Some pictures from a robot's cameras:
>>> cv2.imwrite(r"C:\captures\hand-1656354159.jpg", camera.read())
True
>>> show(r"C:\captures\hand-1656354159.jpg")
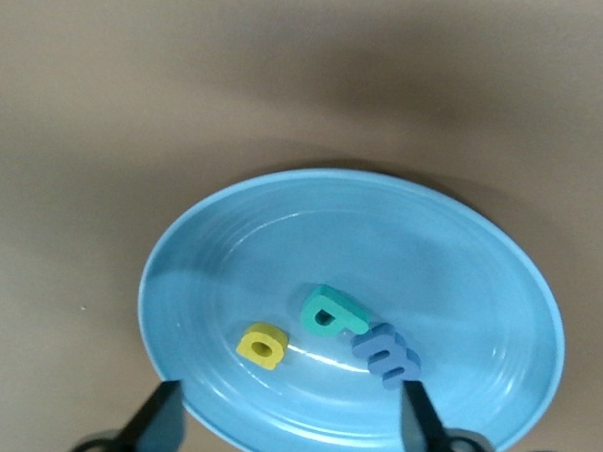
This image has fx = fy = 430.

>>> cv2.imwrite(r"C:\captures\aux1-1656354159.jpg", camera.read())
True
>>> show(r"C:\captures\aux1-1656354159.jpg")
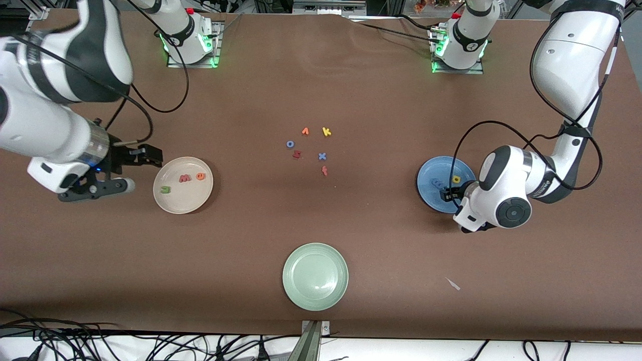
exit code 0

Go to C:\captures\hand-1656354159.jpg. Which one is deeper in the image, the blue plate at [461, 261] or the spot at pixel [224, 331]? spot at pixel [224, 331]
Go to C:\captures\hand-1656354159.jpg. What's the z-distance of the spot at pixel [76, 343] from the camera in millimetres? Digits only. 280
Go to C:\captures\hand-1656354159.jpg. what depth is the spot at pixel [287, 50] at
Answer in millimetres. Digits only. 166
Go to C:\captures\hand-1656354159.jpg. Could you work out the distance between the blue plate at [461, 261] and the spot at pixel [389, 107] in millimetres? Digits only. 72
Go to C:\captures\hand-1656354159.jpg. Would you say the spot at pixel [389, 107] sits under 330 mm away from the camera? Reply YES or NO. YES.
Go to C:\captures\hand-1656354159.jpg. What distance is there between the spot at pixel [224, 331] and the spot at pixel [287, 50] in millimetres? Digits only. 145
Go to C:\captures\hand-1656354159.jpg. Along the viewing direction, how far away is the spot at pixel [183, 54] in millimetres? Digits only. 175
